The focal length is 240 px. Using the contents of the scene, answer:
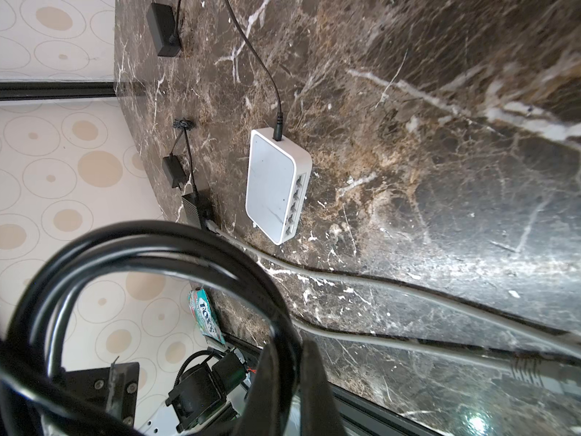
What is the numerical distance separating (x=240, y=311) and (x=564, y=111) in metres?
0.49

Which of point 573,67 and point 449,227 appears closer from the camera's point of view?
point 573,67

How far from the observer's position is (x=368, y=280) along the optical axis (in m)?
0.22

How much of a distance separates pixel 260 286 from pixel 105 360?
817 millimetres

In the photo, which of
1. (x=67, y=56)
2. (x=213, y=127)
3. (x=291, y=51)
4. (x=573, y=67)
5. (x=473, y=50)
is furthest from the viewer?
(x=67, y=56)

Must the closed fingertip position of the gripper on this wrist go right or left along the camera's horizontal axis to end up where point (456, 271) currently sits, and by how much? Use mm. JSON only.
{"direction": "right", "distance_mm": 112}

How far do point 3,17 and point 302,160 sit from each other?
717 millimetres

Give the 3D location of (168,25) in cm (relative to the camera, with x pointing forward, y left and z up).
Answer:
(33.0, 16.6, 24.6)

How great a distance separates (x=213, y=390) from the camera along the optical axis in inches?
18.43

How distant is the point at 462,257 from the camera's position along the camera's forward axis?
0.519 ft

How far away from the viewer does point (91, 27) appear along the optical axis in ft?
1.85

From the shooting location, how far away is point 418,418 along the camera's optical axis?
0.756 feet

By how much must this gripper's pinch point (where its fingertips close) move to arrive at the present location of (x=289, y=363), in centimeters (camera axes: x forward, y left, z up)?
(-0.9, 0.0, 0.2)

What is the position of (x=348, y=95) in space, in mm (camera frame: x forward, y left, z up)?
(182, -43, 86)

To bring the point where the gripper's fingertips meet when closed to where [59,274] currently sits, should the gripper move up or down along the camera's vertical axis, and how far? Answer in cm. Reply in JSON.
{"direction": "up", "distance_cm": 3.3}

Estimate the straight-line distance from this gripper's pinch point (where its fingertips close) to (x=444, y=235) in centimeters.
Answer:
12.9

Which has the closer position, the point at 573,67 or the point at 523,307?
the point at 573,67

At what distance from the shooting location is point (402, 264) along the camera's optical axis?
0.19m

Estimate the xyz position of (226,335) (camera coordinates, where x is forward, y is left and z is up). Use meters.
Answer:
(0.607, 0.157, -0.272)

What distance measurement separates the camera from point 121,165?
0.74m

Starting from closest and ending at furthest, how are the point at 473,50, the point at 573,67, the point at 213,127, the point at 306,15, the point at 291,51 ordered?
the point at 573,67
the point at 473,50
the point at 306,15
the point at 291,51
the point at 213,127

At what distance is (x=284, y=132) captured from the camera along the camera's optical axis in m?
0.24

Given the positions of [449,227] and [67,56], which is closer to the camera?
[449,227]

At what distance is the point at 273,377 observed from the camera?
2.97 inches

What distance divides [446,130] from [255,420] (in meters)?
0.16

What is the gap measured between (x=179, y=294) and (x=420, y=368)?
0.74 m

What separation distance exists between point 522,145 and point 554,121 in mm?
14
